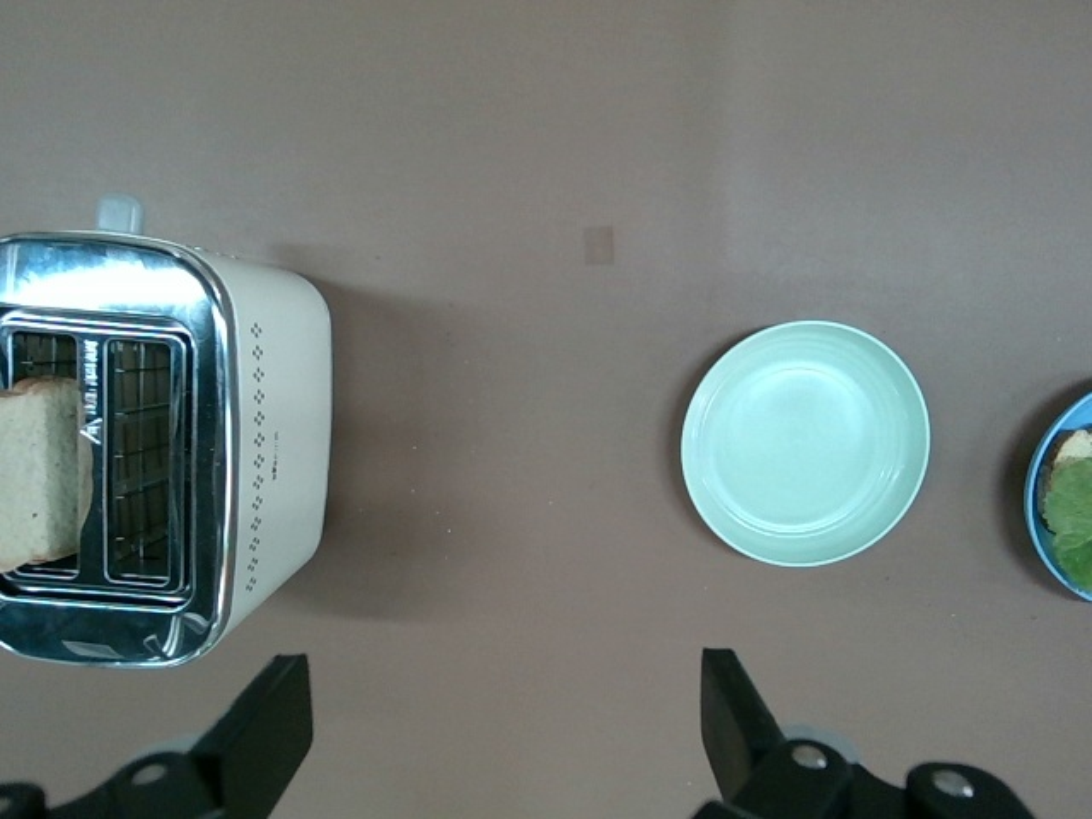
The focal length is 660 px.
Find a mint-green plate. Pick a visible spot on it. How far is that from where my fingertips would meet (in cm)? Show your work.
Where the fingertips would meet: at (509, 666), depth ≈ 16.4 cm
Mint-green plate: at (806, 427), depth ≈ 53.9 cm
Ahead = object depth - fingertip depth = 53.9 - 16.4 = 37.5 cm
Right of the fingertips ≈ 21.8 cm
Down from the fingertips ≈ -5.4 cm
Distance = sqrt(ahead^2 + right^2 + down^2) = sqrt(37.5^2 + 21.8^2 + (-5.4)^2) = 43.7 cm
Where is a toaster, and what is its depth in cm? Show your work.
Location: (195, 350)
Opposite edges: (165, 241), (165, 666)
Size in the image = 666 - 241 = 425 px
Real size ≈ 24.2 cm
Depth = focal length * real size / size in the image = 660 * 24.2 / 425 = 37.6 cm
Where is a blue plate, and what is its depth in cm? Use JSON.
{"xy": [1033, 485], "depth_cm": 53.3}
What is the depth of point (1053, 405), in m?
0.54
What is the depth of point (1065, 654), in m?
0.57
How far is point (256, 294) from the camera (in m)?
0.40
